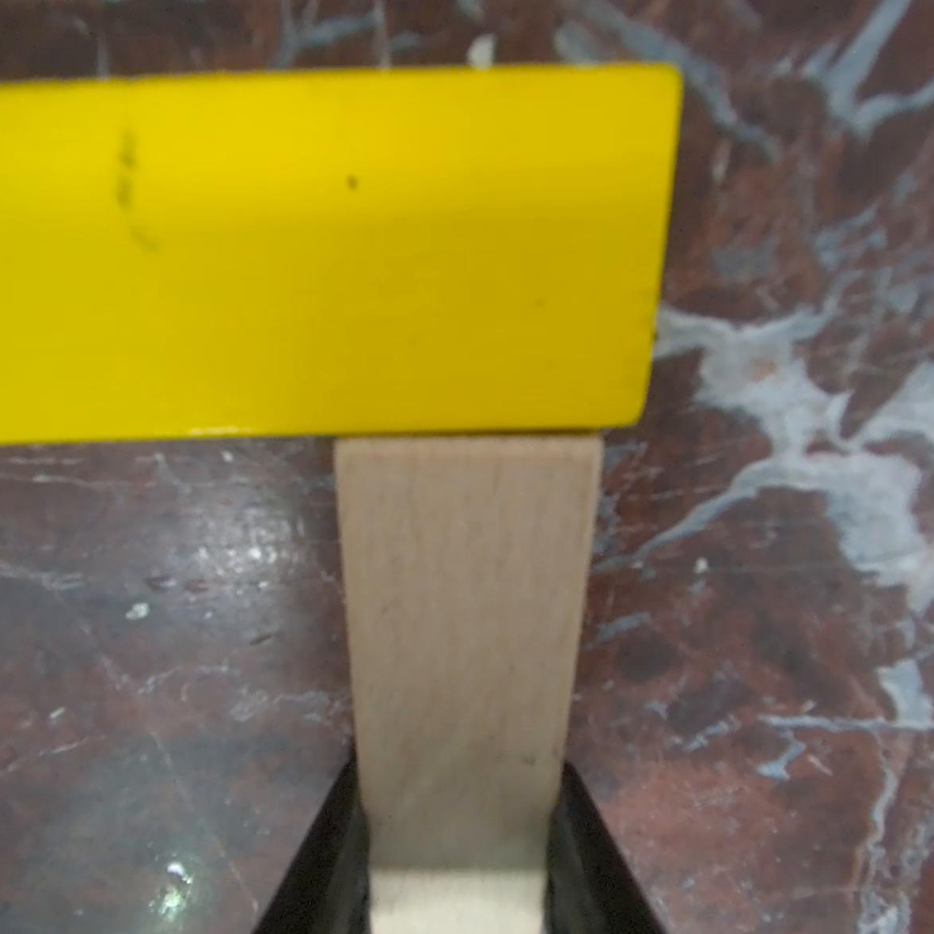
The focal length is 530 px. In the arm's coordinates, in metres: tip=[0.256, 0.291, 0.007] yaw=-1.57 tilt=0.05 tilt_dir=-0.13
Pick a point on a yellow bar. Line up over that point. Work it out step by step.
Yellow bar: pixel (288, 252)
Spot straight below the gripper: (456, 781)
Offset right in the picture ≈ -0.017 m
Offset up in the picture ≈ 0.083 m
Picture right, in the arm's axes = (cos(yaw), sin(yaw)) = (cos(-1.57), sin(-1.57)) = (0.001, -1.000)
Picture up, in the arm's axes = (-sin(yaw), cos(yaw)) = (1.000, 0.001)
Move = offset right · picture right + offset up · picture up = -0.017 · (0.001, -1.000) + 0.083 · (1.000, 0.001) = (0.083, 0.017) m
Goal = tip + move = (0.256, 0.291) + (0.083, 0.017) = (0.339, 0.308) m
Length of the move = √(0.083² + 0.017²) = 0.085 m
Lined up to begin with (within 0.02 m)? 0.085 ≥ 0.02, so no
